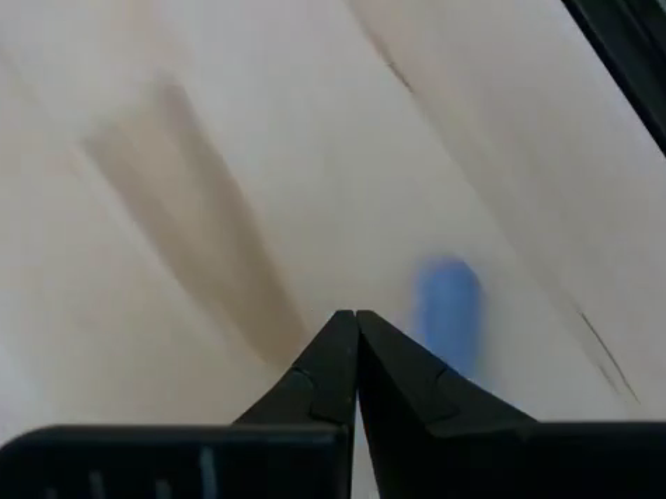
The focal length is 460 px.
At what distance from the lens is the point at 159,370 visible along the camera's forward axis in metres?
0.126

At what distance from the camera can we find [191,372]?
4.98 inches

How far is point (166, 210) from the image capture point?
4.93 inches

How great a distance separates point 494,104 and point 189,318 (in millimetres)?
105

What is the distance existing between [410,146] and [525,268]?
0.157ft

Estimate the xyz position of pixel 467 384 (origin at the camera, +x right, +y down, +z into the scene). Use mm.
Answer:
(20, 20, 69)

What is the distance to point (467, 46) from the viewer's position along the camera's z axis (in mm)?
130

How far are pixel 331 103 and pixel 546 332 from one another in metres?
0.090

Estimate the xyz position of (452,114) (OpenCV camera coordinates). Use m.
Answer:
(0.034, -0.038, 0.130)

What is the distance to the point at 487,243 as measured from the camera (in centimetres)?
13.1

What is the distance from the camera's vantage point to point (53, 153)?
0.403 ft

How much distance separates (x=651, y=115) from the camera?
0.133 m

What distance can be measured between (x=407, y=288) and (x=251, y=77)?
0.073m

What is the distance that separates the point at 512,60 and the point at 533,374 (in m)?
0.090

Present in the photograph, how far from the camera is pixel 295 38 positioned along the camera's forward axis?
12.7 centimetres

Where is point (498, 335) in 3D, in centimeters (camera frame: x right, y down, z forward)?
(4.7, 2.5, 13.1)

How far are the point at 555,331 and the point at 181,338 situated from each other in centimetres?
10.7

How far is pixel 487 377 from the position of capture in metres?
0.132
